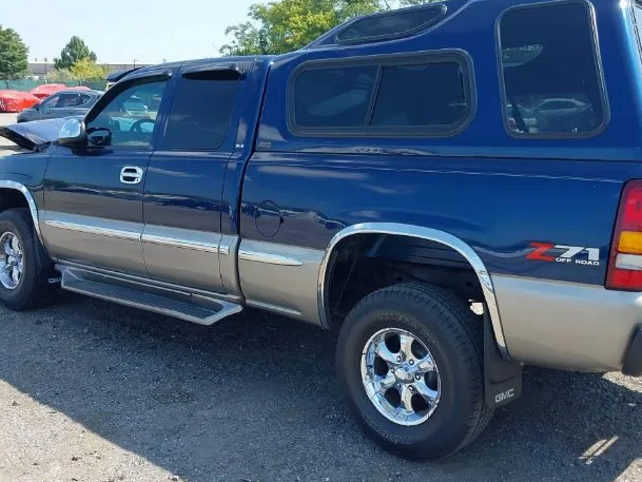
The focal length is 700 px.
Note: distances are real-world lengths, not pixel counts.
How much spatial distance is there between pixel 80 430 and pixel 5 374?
1.07m

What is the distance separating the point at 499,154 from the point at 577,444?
1.61 m

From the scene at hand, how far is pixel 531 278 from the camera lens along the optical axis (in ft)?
9.55

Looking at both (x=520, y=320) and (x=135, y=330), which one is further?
(x=135, y=330)

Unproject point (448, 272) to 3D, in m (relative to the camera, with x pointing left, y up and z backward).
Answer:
(-0.66, -0.16, -3.55)

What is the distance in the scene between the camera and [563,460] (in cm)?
342

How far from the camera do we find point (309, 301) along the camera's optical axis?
3.80 m

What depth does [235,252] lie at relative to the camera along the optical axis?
4.09 metres

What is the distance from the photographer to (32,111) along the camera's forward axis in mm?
22997

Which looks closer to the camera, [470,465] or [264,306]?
[470,465]

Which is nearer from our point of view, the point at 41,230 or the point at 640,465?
the point at 640,465

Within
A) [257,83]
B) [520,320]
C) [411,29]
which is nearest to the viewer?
[520,320]

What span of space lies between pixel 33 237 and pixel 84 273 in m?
0.70

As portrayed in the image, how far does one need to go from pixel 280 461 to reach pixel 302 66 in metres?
2.15

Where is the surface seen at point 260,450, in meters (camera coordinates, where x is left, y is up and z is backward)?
(0.30, -1.06, -3.59)

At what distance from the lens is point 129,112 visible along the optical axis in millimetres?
5083

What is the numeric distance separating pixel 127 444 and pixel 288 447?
0.83 m

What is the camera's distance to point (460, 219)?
10.1ft

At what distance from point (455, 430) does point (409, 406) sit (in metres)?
0.32

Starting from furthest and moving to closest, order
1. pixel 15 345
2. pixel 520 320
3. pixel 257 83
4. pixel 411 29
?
pixel 15 345, pixel 257 83, pixel 411 29, pixel 520 320

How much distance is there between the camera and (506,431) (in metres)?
3.71

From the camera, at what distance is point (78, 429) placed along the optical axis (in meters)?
3.87

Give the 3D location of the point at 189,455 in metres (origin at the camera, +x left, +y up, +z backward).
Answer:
(0.65, -1.06, -3.58)
